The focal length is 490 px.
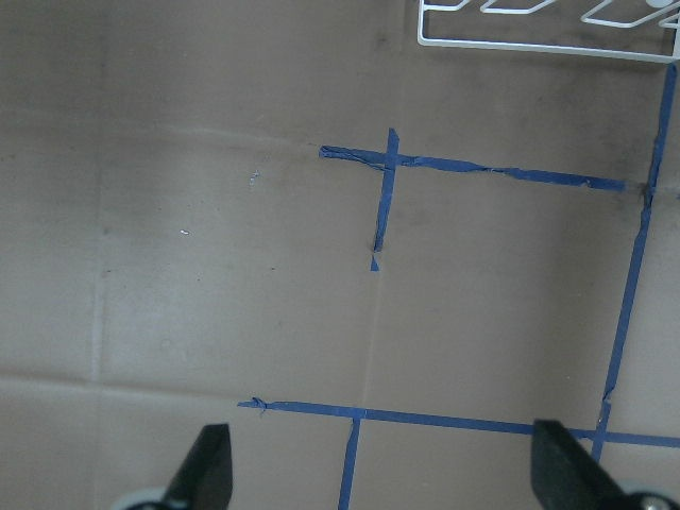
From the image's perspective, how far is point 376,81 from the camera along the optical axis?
429mm

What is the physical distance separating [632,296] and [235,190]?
1.252ft

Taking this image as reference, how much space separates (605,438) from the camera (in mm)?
485

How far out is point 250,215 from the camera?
443 mm

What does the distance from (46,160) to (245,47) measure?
20.1 centimetres

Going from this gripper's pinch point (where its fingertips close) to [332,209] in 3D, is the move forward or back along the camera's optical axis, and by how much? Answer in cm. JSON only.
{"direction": "forward", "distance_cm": 28.4}

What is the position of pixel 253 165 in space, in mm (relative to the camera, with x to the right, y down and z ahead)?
(-78, -79, 437)

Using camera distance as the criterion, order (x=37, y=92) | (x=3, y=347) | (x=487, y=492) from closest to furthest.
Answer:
1. (x=37, y=92)
2. (x=3, y=347)
3. (x=487, y=492)

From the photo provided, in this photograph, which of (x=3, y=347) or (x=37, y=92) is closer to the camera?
(x=37, y=92)

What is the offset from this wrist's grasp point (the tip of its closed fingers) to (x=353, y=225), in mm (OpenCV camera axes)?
(-2, -84, 287)

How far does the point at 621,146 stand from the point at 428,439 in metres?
0.325

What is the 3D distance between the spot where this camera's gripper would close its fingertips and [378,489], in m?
0.371

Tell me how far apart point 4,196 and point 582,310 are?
53.6cm

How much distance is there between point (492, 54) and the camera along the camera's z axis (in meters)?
0.428

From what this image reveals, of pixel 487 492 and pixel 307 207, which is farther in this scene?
pixel 487 492

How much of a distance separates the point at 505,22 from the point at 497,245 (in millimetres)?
193

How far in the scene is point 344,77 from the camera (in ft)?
1.402

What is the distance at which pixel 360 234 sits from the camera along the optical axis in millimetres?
449

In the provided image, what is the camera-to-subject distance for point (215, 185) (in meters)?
0.439

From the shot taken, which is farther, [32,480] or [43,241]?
[32,480]

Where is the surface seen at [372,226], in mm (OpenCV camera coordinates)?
(27, -26, 448)

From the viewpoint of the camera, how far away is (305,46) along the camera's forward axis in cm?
42.3

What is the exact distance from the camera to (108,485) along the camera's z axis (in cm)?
47.9

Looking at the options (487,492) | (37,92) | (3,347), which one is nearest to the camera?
(37,92)

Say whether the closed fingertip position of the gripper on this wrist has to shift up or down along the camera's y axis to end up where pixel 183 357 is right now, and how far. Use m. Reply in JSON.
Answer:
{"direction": "down", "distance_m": 0.038}

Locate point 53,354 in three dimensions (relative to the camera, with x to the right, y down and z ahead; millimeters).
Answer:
(-268, 92, 458)

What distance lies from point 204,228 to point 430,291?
8.43 inches
